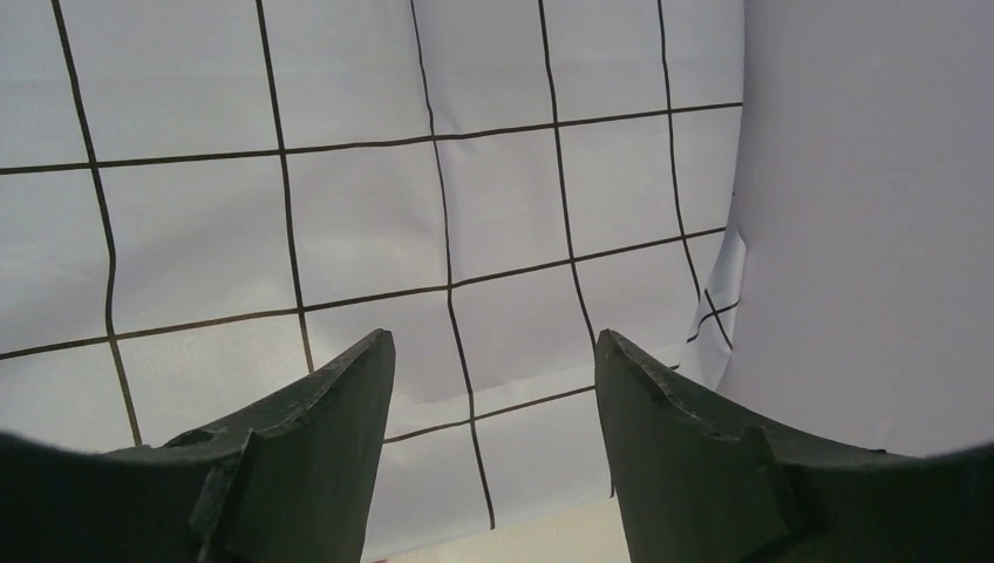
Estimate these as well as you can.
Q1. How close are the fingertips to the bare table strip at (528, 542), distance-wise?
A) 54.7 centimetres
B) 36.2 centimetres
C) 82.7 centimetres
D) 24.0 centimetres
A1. D) 24.0 centimetres

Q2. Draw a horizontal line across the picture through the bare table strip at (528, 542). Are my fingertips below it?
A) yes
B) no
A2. B) no

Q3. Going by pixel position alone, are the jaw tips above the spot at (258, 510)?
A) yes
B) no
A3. A) yes

